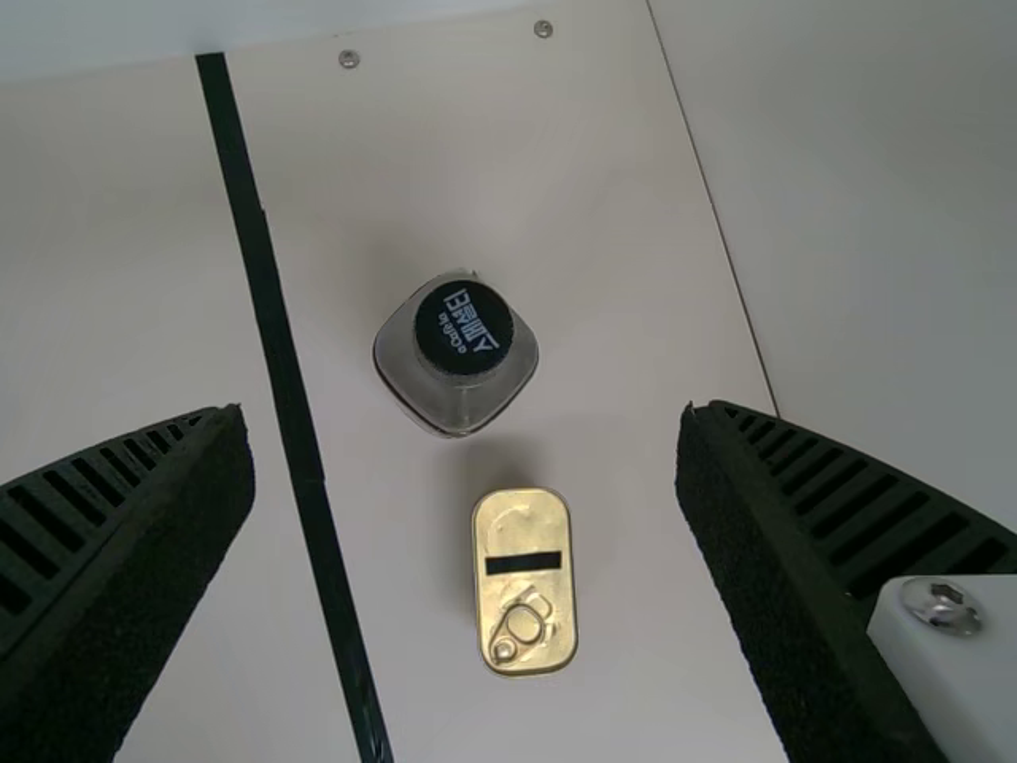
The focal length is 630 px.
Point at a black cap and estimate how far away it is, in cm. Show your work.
Pixel: (464, 329)
Endpoints: (415, 327), (512, 327)
Size in the image = 512 - 415 = 97 px
Actual size ≈ 3.7 cm
Depth = focal length * actual size / size in the image = 630 * 3.7 / 97 = 24.0 cm
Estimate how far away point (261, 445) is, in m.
0.381
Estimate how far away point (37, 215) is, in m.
0.383
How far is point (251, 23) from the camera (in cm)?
39.7
